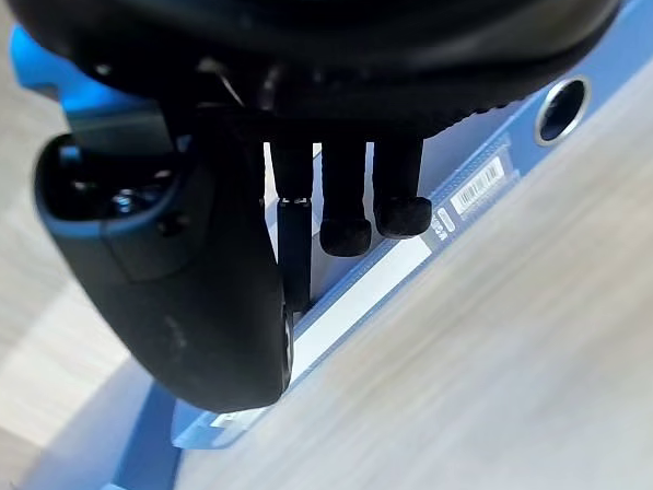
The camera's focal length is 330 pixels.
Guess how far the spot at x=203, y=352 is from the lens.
0.063 metres
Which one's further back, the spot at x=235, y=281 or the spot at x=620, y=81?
The spot at x=620, y=81
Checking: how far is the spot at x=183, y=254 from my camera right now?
0.051 metres
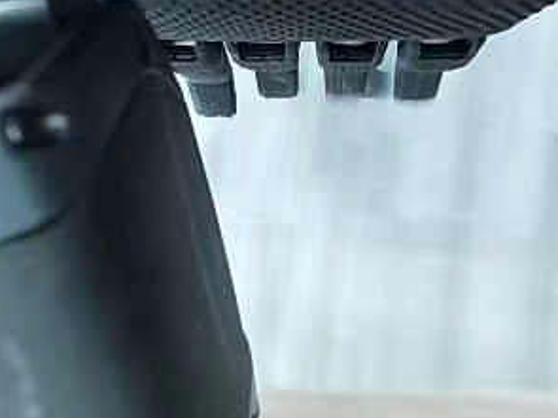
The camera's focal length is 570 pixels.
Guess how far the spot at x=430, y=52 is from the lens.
0.113 metres
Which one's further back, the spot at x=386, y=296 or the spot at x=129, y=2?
The spot at x=386, y=296
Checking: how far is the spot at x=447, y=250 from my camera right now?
0.848 metres
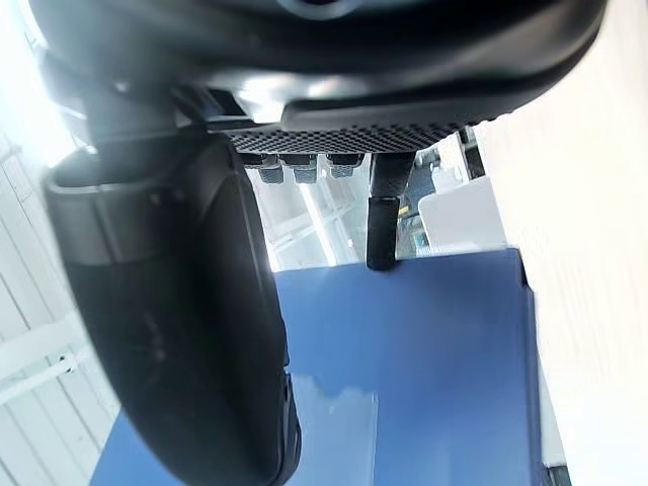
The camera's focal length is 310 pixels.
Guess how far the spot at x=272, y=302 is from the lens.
0.075 metres
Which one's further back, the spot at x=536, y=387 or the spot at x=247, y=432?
The spot at x=536, y=387
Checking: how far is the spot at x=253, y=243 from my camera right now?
0.066 metres
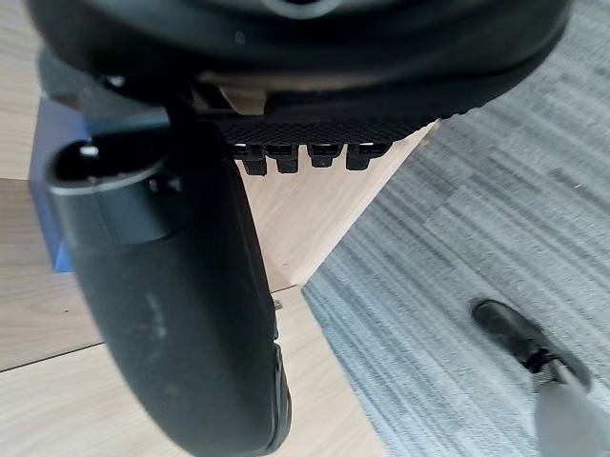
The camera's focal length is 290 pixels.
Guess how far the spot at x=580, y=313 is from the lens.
0.457 metres
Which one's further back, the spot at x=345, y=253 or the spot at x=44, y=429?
The spot at x=345, y=253
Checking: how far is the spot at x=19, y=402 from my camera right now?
0.298 metres
